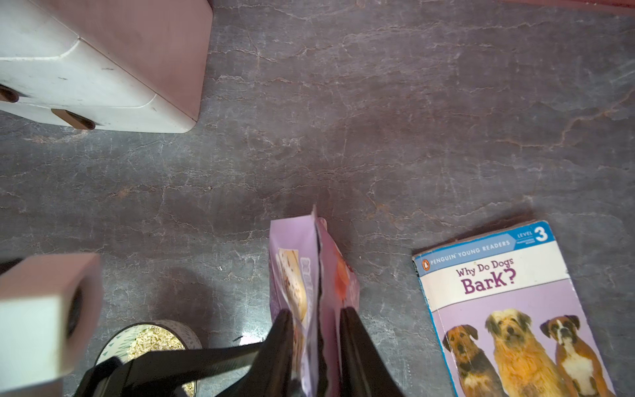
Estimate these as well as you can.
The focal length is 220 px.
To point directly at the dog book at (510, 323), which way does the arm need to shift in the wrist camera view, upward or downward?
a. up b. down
b. down
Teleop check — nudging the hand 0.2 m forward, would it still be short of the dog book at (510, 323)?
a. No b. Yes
a. No
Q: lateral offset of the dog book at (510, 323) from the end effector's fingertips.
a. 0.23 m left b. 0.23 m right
b. 0.23 m right
